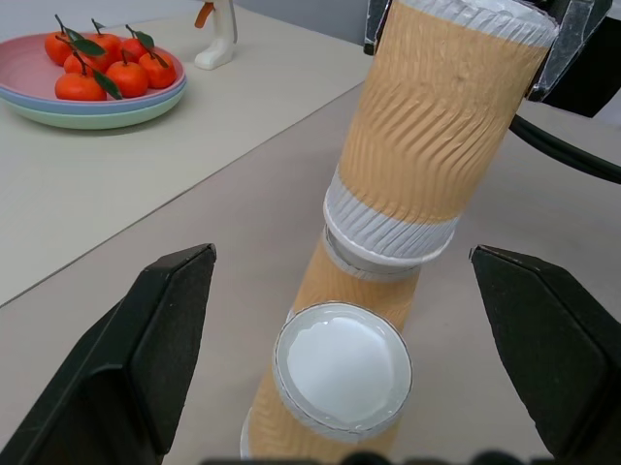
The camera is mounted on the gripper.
> Checking: how far is point (281, 156) from my camera right now? Answer in meters.
0.405m
> how far past point (495, 68) is point (39, 281), depth-wise
Answer in meters.
0.150m
> Point (523, 322) and point (373, 340): which is further from the camera?
Point (373, 340)
> Identify whichever of point (355, 376) and point (548, 418) lies farther from the camera.
Point (355, 376)
